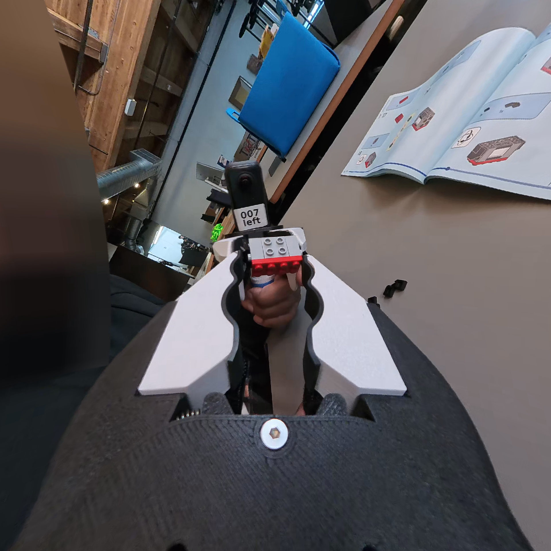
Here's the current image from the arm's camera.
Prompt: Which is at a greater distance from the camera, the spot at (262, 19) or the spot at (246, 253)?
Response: spot at (262, 19)

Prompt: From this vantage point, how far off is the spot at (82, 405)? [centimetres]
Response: 5.8

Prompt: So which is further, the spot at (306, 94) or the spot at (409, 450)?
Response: spot at (306, 94)

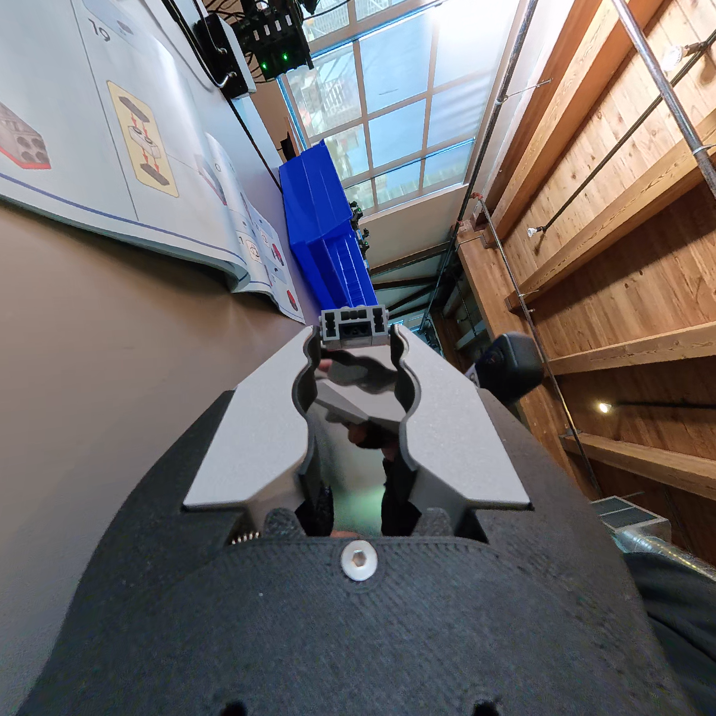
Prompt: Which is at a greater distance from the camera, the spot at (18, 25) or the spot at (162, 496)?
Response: spot at (18, 25)

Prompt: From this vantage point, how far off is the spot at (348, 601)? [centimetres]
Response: 4.6

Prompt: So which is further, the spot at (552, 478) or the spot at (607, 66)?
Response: spot at (607, 66)

